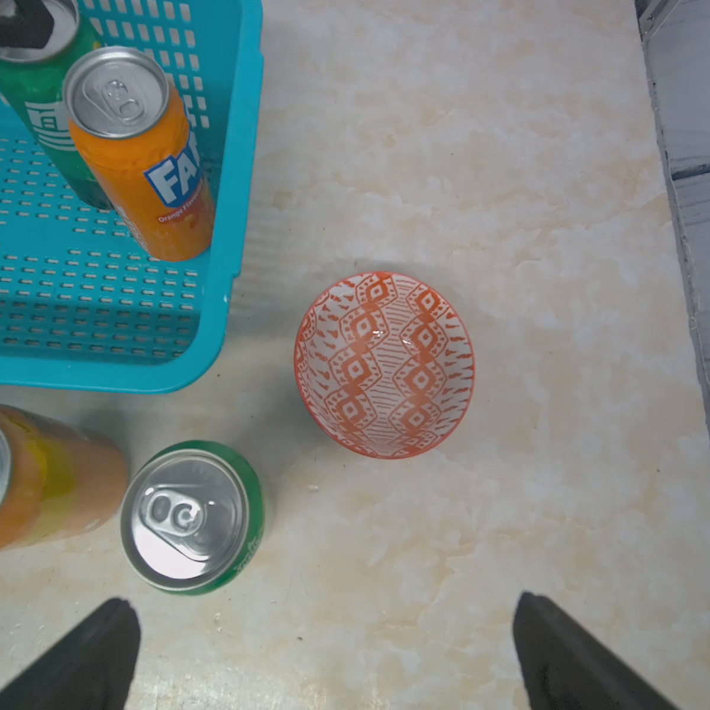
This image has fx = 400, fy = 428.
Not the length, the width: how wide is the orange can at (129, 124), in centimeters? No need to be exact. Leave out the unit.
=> 6
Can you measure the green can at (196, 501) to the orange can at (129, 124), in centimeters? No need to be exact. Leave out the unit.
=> 18
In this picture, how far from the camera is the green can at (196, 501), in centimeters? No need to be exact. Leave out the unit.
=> 17
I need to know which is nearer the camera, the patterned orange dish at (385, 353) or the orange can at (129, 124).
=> orange can
